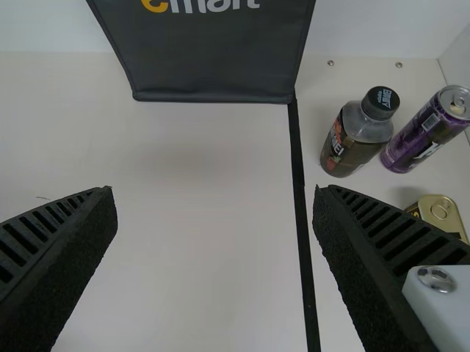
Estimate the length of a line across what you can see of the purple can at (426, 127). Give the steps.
Physical size ≈ 5.7 cm
Opposite edges: (416, 113), (441, 146)
Apparent size = √((441 − 416)² + (146 − 113)²) = 41 px
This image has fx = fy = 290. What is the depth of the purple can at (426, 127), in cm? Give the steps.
Distance from the camera = focal length × physical size ÷ apparent size = 290 × 5.7 ÷ 41 = 40.3 cm
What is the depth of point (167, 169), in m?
0.485
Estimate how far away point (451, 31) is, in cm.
55.0
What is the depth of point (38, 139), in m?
0.505
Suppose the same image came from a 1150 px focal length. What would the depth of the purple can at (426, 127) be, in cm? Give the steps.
Distance from the camera = focal length × physical size ÷ apparent size = 1150 × 5.7 ÷ 41 = 159.9 cm
